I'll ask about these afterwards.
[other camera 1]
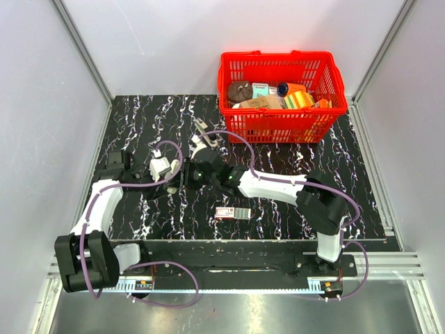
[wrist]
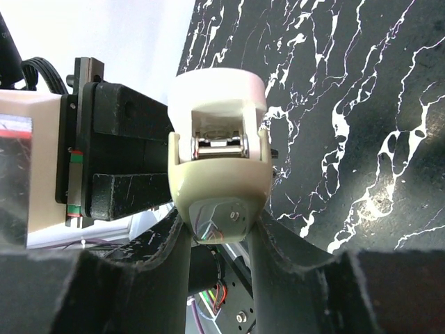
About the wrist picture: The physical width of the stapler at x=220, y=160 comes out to 3.6 centimeters.
